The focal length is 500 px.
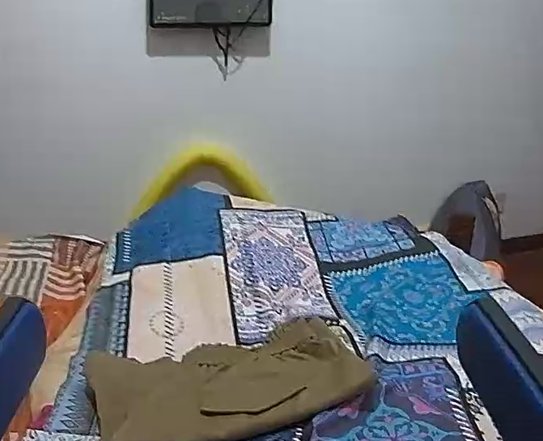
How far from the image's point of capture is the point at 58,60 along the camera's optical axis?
1471 mm

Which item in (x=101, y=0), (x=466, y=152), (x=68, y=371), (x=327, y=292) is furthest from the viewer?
(x=466, y=152)

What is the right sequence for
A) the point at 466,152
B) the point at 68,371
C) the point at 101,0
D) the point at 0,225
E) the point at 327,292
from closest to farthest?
the point at 68,371 → the point at 327,292 → the point at 101,0 → the point at 0,225 → the point at 466,152

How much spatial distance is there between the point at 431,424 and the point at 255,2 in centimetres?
134.8

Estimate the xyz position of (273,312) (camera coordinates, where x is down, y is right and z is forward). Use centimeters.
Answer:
(14.7, 0.3, 78.2)

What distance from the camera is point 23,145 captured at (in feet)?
5.061

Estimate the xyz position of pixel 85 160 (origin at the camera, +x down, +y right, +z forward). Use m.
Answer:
(-0.195, -0.634, 1.606)

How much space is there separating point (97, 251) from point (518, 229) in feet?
5.998

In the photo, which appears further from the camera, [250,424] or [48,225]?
[48,225]

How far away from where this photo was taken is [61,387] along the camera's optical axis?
1.867 ft

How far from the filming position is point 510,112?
73.26 inches

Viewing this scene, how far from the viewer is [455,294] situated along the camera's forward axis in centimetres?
76.9

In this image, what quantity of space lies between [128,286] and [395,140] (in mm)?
1274

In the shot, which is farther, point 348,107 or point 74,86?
point 348,107

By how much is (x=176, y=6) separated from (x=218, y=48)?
205 millimetres

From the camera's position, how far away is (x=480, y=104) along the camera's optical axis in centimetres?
181.8

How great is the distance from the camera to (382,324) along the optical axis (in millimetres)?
686

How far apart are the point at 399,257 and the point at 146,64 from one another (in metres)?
1.079

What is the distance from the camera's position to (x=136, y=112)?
158.4 centimetres

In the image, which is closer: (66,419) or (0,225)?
(66,419)

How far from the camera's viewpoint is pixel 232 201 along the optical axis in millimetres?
1013

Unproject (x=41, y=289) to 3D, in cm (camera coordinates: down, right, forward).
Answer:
(15.5, -48.1, 96.7)

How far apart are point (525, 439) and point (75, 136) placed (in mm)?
1680
